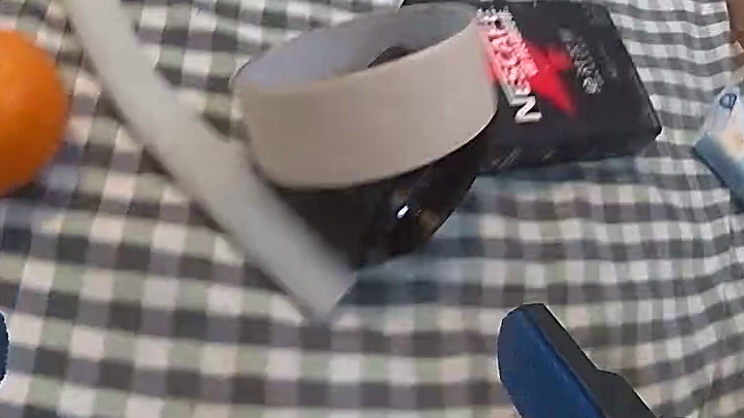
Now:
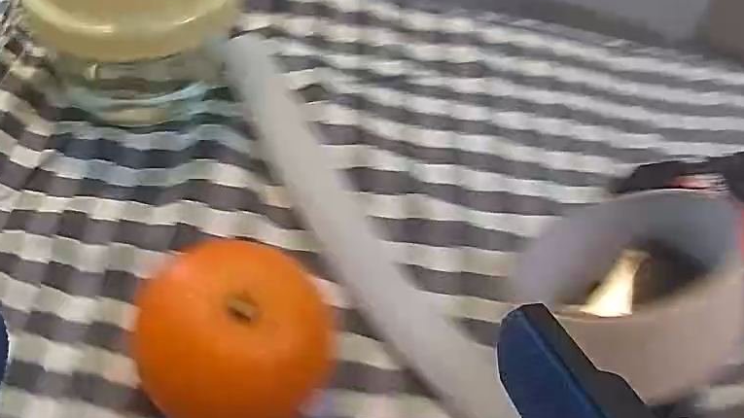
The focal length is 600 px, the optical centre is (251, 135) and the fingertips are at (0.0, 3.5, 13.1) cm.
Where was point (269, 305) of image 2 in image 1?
out of view
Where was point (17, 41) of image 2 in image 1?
out of view
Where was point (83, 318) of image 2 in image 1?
out of view
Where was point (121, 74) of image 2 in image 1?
out of view
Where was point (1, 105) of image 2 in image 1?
out of view
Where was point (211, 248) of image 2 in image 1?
out of view
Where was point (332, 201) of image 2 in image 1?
[99, 10]
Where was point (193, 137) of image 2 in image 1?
out of view
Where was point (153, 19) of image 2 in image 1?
out of view
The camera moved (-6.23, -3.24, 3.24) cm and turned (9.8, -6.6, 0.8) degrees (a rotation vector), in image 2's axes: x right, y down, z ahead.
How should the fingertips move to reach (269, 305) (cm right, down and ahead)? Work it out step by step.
Match in image 1: out of view, so can't triangulate
Depth by eye ≈ 14.7 cm
Right of the camera = (x - centre x) * depth / focal length = (269 - 251) * 14.7 / 600 = 0.4 cm
Down from the camera = (y - centre y) * depth / focal length = (305 - 135) * 14.7 / 600 = 4.2 cm
From the fingertips = (right, down, depth) - fingertips = (0.4, 4.2, 14.7) - (0.0, 3.5, 13.1) = (0.4, 0.7, 1.6) cm
Would closing now pinch that exact spot? maybe
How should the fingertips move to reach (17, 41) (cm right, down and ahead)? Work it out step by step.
Match in image 1: out of view, so can't triangulate
Depth by eye ≈ 24.1 cm
Right of the camera ≈ -10.0 cm
Down from the camera ≈ -4.0 cm
From the fingertips = (right, down, depth) - fingertips = (-10.0, -4.0, 24.1) - (0.0, 3.5, 13.1) = (-10.0, -7.5, 11.0) cm
Would closing now pinch that exact spot? no
